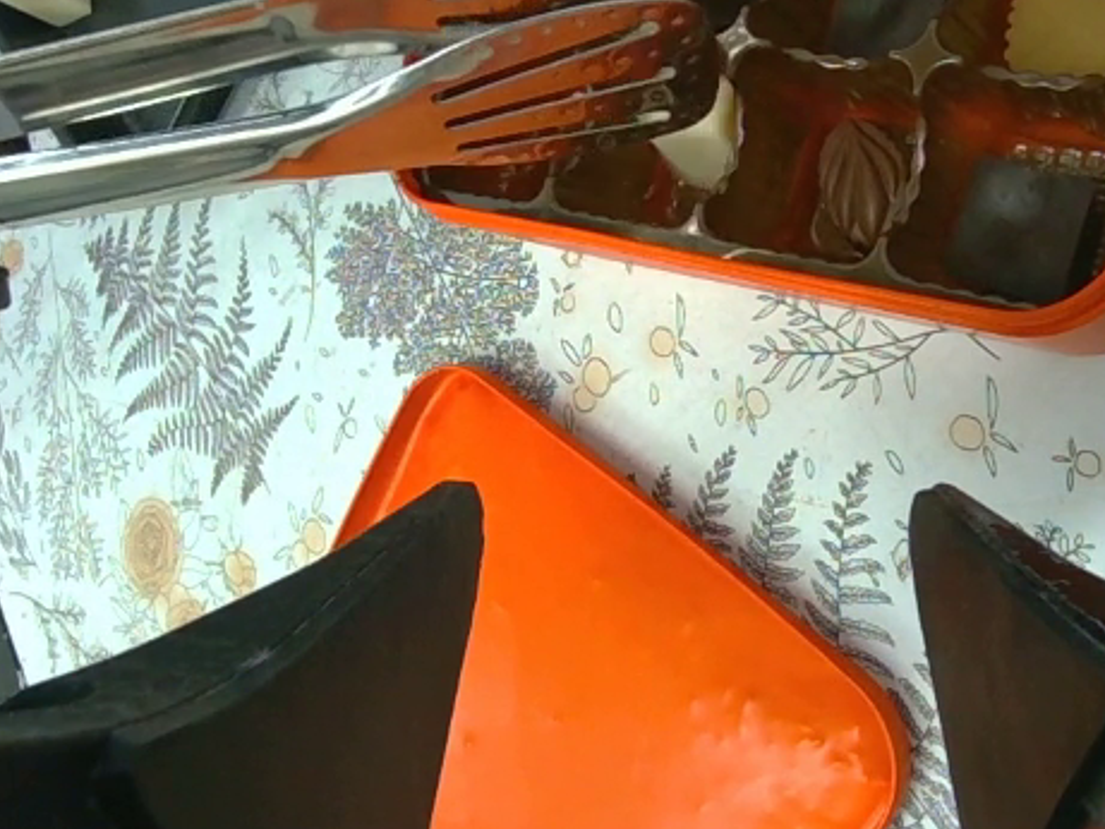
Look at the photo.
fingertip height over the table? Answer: 11.1 cm
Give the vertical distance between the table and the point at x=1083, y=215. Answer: 1.8 cm
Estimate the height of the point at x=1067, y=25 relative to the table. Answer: 2.1 cm
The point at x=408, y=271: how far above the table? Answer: 0.0 cm
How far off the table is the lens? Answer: 23.9 cm
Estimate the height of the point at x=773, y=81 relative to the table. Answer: 3.5 cm
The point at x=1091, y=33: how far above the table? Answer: 2.1 cm
